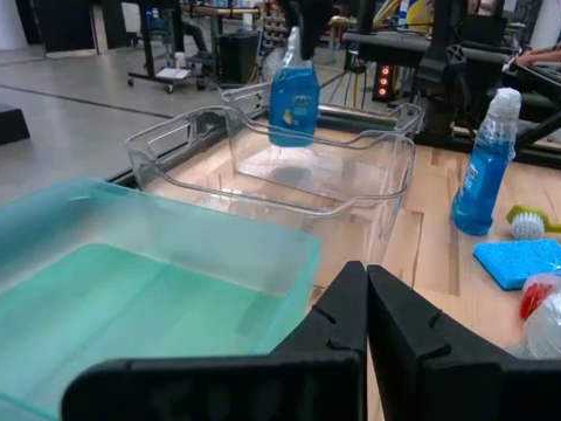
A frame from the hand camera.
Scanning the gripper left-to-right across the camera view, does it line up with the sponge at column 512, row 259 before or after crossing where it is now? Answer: after
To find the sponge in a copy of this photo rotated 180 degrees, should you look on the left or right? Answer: left
